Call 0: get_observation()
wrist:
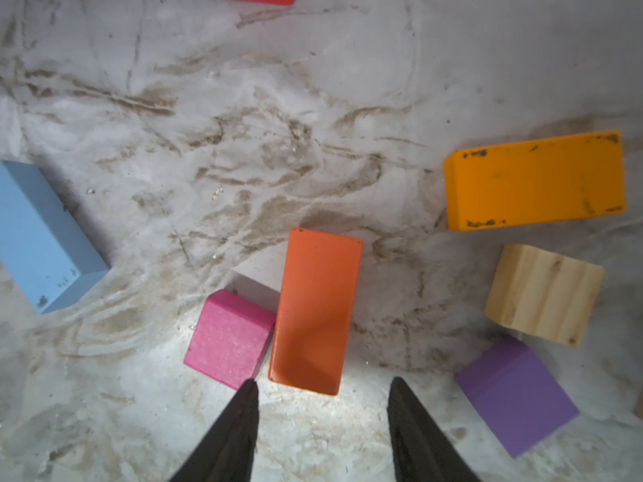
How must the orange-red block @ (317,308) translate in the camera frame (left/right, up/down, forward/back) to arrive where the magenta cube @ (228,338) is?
3.7 centimeters left, 1.3 centimeters down, 0.4 centimeters forward
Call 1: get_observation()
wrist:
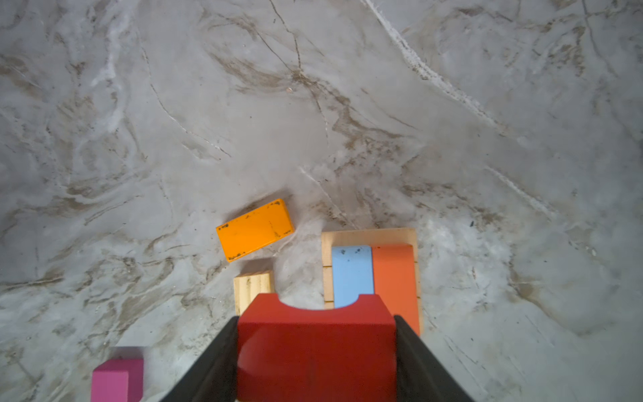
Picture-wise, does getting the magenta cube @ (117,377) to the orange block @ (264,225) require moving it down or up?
up
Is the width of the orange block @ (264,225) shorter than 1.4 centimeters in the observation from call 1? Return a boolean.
false
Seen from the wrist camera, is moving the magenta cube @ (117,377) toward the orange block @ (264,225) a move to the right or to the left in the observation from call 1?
right
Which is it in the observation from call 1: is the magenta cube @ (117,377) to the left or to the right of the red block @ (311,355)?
left
